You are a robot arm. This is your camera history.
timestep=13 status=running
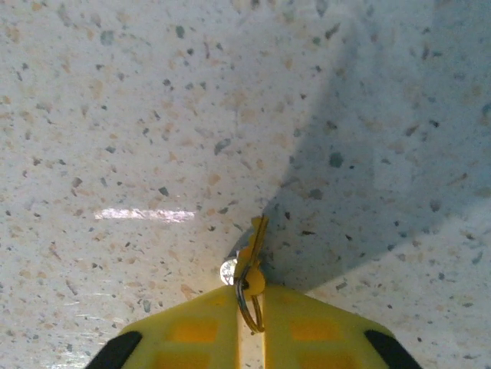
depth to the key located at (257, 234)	84 millimeters.
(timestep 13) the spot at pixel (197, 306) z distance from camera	76 millimeters.
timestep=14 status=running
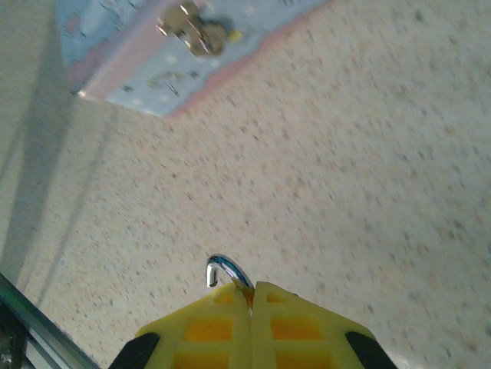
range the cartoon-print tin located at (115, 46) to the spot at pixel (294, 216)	134 millimeters.
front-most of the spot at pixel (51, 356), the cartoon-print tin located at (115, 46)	The cartoon-print tin located at (115, 46).
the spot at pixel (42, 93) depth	383 millimeters.
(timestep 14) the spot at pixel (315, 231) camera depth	167 millimeters.
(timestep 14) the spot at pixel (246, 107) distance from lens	198 millimeters.
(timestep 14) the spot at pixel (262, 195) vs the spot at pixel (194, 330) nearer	The spot at pixel (194, 330).
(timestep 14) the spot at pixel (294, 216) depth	175 millimeters.
